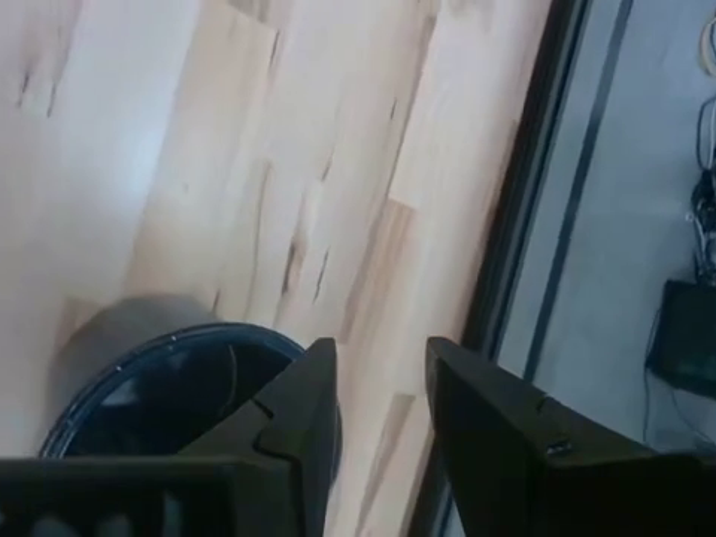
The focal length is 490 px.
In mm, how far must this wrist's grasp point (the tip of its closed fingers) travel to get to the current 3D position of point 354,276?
178

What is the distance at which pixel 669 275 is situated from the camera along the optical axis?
2.443 meters

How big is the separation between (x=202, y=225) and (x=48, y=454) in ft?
0.415

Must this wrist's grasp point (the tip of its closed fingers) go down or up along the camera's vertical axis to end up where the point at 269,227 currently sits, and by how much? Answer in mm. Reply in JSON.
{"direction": "up", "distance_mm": 40}

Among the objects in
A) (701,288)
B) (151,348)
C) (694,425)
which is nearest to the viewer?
(151,348)

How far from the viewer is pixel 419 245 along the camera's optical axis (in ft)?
1.024

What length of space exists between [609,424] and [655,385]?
1.423 ft

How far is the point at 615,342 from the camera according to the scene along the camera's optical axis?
2.229 m

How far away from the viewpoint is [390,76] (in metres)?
0.281

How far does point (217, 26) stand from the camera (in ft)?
0.727

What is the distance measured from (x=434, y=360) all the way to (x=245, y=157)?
0.574 ft

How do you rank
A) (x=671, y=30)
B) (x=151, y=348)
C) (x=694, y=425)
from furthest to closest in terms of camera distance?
1. (x=694, y=425)
2. (x=671, y=30)
3. (x=151, y=348)

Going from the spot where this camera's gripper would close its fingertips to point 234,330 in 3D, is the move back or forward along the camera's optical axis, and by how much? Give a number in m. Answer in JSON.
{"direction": "forward", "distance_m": 0.044}

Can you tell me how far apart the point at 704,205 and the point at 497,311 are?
2.772 metres

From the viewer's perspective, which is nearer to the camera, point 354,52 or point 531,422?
point 531,422

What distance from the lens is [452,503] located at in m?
0.344

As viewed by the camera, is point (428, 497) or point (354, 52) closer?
point (354, 52)

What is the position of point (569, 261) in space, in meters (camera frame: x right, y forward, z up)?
(0.830, 1.944, 0.026)

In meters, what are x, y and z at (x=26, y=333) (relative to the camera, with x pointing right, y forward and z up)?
(-0.139, 0.194, -0.027)

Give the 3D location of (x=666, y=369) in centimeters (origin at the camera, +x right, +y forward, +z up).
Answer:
(148.6, 238.7, -48.7)

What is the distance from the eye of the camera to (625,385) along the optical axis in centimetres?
234.4

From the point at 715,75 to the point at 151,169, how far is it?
3024mm

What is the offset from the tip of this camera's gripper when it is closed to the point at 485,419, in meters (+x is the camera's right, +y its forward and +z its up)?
(0.014, -0.036, -0.004)

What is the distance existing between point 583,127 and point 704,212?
1138 millimetres

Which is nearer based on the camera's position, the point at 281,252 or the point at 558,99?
the point at 281,252

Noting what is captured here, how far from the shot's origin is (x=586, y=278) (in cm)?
203.5

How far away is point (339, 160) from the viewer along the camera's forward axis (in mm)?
269
